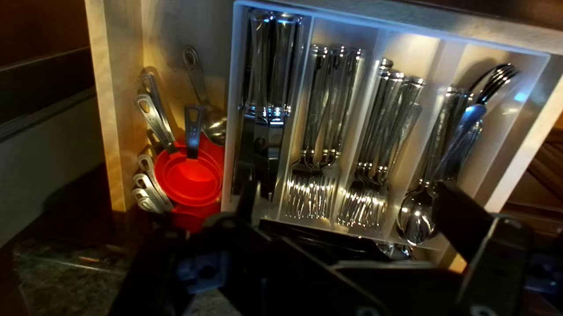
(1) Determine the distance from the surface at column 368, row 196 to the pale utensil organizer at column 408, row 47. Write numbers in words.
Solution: seven inches
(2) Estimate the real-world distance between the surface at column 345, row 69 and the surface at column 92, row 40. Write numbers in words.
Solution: ten inches
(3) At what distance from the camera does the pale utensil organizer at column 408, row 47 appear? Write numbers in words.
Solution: thirteen inches
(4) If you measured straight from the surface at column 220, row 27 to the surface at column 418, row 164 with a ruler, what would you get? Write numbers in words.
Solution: eleven inches
